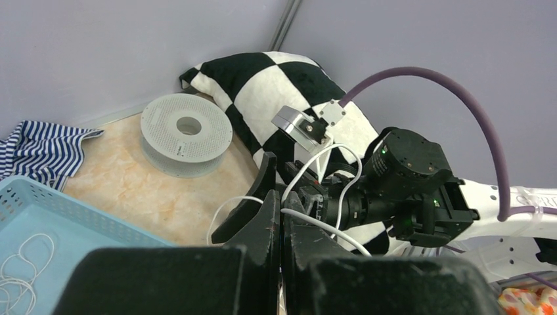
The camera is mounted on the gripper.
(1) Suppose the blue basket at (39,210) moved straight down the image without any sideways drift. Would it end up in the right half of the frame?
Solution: no
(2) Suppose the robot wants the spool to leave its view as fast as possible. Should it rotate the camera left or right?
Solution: right
